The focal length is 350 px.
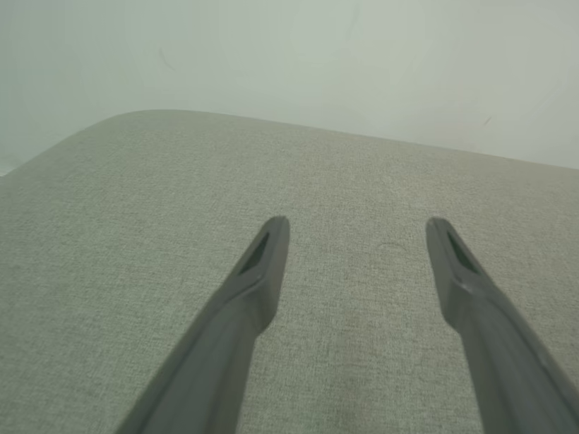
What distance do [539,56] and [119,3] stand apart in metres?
0.69

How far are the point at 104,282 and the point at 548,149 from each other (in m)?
0.70

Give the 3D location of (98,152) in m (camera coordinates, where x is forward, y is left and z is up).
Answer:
(0.376, 0.191, 0.067)

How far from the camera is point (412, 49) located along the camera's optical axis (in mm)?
520

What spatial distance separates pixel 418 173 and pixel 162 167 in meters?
0.25

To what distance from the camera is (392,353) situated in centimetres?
19.3

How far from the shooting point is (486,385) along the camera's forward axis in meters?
0.06

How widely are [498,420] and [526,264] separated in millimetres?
230

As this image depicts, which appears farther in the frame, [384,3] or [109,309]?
[384,3]

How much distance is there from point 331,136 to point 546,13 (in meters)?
0.40

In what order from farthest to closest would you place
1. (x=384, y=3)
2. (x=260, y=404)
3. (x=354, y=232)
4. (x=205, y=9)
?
(x=205, y=9) > (x=384, y=3) > (x=354, y=232) > (x=260, y=404)

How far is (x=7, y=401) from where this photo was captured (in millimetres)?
186

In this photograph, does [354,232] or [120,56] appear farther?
[120,56]

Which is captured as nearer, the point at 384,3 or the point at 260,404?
the point at 260,404

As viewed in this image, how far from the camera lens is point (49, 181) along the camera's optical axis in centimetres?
33.5

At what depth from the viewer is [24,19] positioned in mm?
613

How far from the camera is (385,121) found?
1.959ft

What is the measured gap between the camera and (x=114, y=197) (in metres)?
0.31

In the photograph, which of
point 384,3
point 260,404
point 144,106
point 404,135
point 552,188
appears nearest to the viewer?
point 260,404

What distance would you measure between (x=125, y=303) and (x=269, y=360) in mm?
94

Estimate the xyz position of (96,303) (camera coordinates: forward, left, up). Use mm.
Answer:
(226, 112, -50)

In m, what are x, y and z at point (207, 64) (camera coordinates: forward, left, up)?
(0.600, 0.138, 0.261)

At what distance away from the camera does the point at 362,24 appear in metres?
0.52
